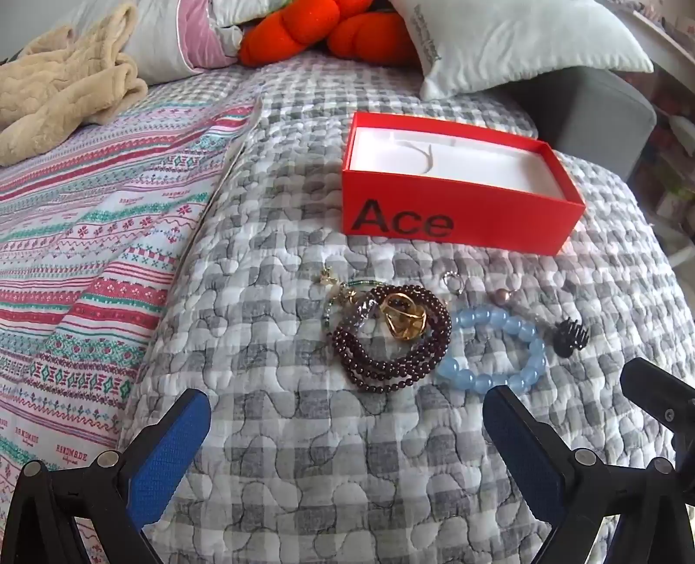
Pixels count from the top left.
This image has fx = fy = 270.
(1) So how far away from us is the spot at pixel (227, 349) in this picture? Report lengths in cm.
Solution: 18cm
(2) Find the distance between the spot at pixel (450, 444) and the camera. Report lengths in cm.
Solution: 15cm
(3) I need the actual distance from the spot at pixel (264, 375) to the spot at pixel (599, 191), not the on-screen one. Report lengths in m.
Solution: 0.41m
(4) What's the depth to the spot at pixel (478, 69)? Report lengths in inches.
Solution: 14in
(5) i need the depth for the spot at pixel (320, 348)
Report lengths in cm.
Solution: 18cm
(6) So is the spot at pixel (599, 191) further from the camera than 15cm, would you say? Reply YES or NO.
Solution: YES
